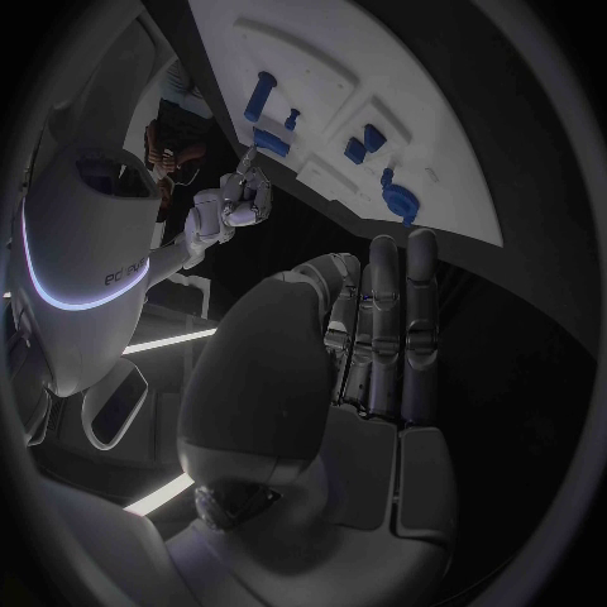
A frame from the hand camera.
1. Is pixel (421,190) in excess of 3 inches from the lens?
Yep.
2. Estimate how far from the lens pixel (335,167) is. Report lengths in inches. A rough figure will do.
It's about 10 inches away.
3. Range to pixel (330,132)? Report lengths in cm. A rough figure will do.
The depth is 17 centimeters.
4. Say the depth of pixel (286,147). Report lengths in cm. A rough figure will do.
Close to 21 centimeters.
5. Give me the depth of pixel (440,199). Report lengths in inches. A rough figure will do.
6 inches or so.
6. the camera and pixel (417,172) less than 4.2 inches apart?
Nope.
